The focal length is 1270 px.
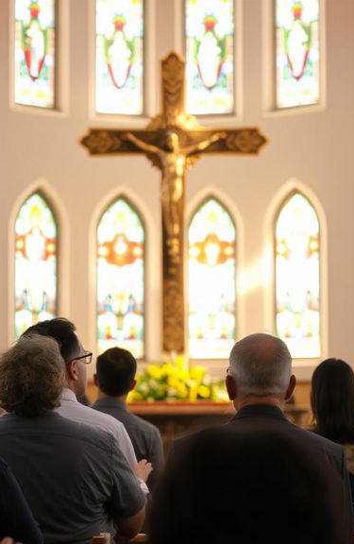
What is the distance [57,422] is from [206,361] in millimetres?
9622

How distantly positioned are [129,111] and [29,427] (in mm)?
10321

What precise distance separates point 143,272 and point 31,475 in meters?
9.85

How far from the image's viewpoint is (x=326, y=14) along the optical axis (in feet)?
42.1

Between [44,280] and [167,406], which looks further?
[44,280]

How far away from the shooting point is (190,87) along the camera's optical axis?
13531 mm

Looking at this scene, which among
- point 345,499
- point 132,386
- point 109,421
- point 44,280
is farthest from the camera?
point 44,280

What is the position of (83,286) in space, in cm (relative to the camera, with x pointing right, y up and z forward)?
(-95, -15, 1292)

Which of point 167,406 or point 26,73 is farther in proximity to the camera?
point 26,73

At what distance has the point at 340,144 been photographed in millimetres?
12677

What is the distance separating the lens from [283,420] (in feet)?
10.4

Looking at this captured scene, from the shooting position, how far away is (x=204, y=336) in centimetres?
1309

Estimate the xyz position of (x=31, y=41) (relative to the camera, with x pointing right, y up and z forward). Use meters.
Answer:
(-1.49, 2.37, 13.02)

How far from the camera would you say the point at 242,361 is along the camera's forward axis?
10.8ft

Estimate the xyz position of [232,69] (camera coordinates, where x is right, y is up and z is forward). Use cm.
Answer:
(59, 214, 1342)

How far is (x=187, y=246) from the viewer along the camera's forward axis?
13.2 meters

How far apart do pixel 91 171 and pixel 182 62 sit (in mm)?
2870

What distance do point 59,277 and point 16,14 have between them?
106 inches

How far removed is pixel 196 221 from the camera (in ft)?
43.2

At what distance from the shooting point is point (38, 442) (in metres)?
3.35

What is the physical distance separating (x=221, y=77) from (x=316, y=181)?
65.5 inches

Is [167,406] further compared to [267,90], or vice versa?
[267,90]

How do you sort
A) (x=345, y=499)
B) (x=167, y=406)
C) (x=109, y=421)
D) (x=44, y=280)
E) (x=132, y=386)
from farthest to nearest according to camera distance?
(x=44, y=280) > (x=167, y=406) > (x=132, y=386) > (x=109, y=421) > (x=345, y=499)
